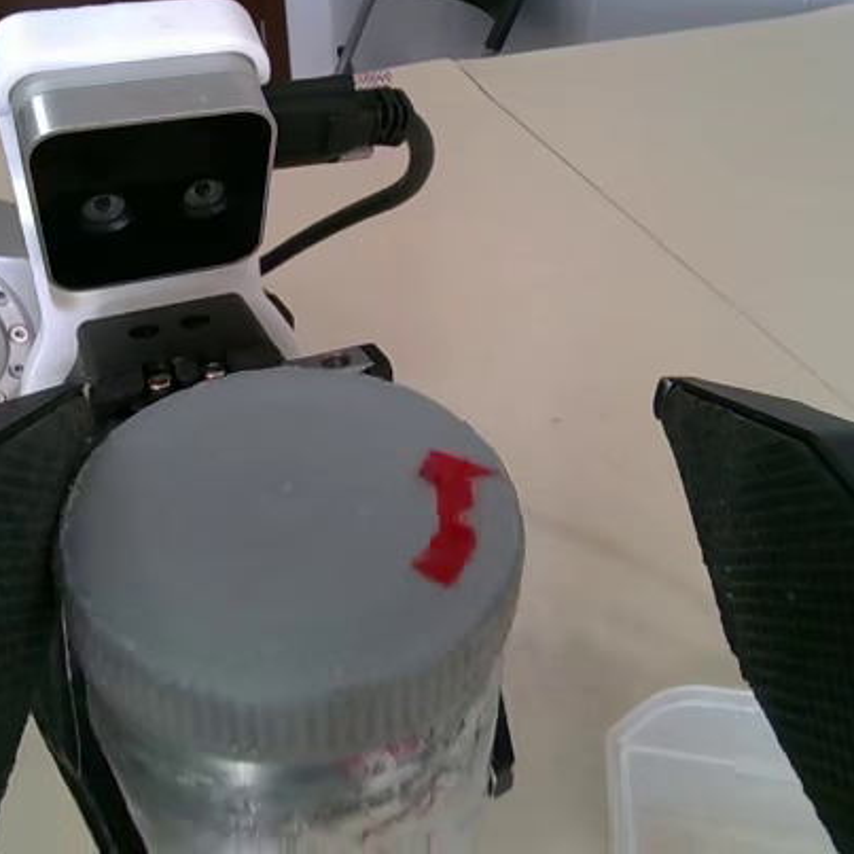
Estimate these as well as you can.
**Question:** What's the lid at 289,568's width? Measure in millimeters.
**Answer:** Around 43 mm

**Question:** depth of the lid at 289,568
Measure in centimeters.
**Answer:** Around 7.6 cm

